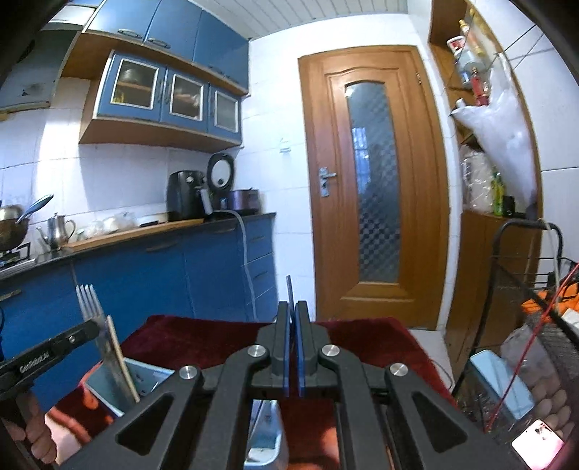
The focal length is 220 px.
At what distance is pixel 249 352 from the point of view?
7.7cm

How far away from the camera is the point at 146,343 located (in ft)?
1.163

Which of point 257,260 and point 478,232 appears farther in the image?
point 257,260

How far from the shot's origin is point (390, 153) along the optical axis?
44.26 inches

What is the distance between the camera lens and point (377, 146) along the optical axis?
1143 mm

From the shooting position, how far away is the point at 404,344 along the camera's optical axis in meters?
0.317

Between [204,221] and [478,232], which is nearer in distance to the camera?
[478,232]

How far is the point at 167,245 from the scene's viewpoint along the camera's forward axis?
2.522 ft

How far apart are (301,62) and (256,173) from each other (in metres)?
0.922

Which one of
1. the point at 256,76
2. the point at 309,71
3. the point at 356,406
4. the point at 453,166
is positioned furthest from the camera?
the point at 256,76

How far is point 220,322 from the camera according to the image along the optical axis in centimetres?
45.8

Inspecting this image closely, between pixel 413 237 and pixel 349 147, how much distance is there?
2.183 feet

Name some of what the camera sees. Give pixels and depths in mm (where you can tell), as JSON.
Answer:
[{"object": "thin dark strip", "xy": [290, 289]}, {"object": "white container", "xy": [266, 434]}, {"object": "light blue box", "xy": [109, 391]}, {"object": "red cloth", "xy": [203, 340], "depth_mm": 387}, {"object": "wooden stick", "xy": [121, 358], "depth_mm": 165}, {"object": "fork", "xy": [91, 307]}]

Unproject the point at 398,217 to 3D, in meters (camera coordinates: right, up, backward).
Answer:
(0.643, 0.197, -1.194)

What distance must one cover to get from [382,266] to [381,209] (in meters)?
0.354

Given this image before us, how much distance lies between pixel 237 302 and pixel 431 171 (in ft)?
4.461

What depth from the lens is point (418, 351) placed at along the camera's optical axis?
292 millimetres

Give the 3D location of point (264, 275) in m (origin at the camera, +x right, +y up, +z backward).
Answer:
(-0.172, -0.162, -1.466)
